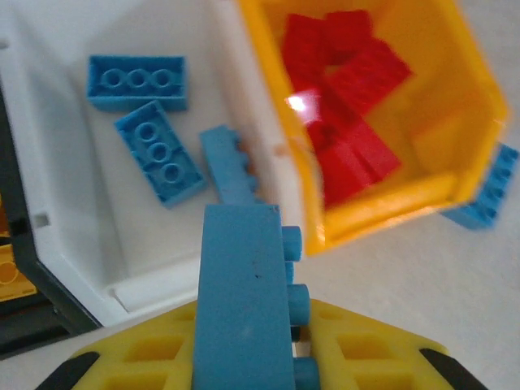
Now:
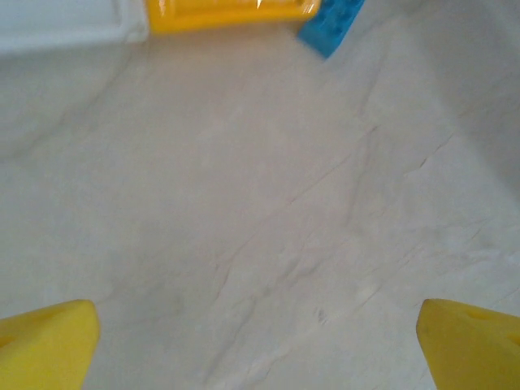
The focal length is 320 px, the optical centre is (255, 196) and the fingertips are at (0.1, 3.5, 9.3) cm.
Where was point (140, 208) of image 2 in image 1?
out of view
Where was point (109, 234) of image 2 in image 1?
out of view
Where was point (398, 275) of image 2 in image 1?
out of view
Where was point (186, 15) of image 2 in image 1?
[340, 238]
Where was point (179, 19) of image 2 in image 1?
[334, 242]
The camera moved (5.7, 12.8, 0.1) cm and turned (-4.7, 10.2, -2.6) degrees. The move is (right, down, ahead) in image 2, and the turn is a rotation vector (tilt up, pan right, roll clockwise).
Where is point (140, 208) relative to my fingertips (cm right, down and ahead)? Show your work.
Same point in image 1: out of view, so can't triangulate
Depth ≈ 21.2 cm
Right of the camera = (x - centre x) * depth / focal length = (140 - 255) * 21.2 / 320 = -7.6 cm
Down from the camera = (y - centre y) * depth / focal length = (208 - 196) * 21.2 / 320 = 0.8 cm
From the fingertips = (right, down, depth) - fingertips = (-7.6, 0.8, 21.2) - (0.1, 3.5, 9.3) = (-7.7, -2.7, 11.9) cm
Between the fingers? no
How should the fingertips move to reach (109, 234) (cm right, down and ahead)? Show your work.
Same point in image 1: out of view, so can't triangulate
Depth ≈ 20.6 cm
Right of the camera = (x - centre x) * depth / focal length = (109 - 255) * 20.6 / 320 = -9.4 cm
Down from the camera = (y - centre y) * depth / focal length = (234 - 196) * 20.6 / 320 = 2.4 cm
From the fingertips = (right, down, depth) - fingertips = (-9.4, 2.4, 20.6) - (0.1, 3.5, 9.3) = (-9.5, -1.1, 11.3) cm
Between the fingers? no
